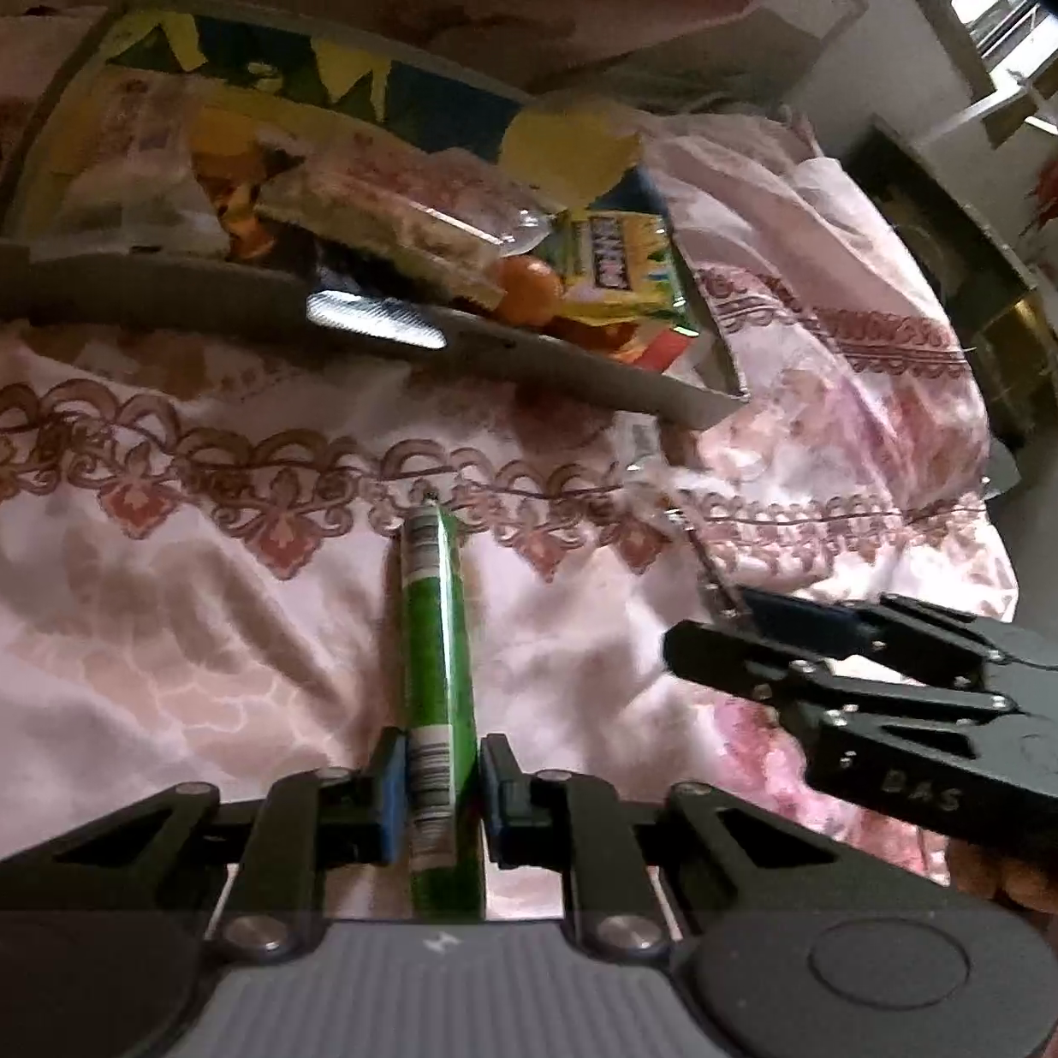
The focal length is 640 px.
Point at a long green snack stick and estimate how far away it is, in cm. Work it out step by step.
Position in the image: (433, 651)
Opposite edges: (402, 713), (474, 710)
Span in the image = √((474 − 402)² + (713 − 710)²) = 72 px
Real span ≈ 1.8 cm
Distance = focal length × real span ÷ span in the image = 640 × 1.8 ÷ 72 = 16.0 cm
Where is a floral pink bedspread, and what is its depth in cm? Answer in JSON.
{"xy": [9, 600], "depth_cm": 13.1}
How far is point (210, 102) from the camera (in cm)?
23.9
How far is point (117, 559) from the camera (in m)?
0.149
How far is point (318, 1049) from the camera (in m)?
0.043
